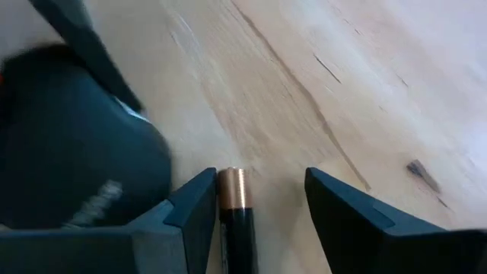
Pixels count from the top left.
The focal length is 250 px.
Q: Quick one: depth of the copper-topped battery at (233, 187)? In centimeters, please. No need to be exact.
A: Approximately 10 cm.
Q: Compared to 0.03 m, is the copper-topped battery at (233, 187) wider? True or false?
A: False.
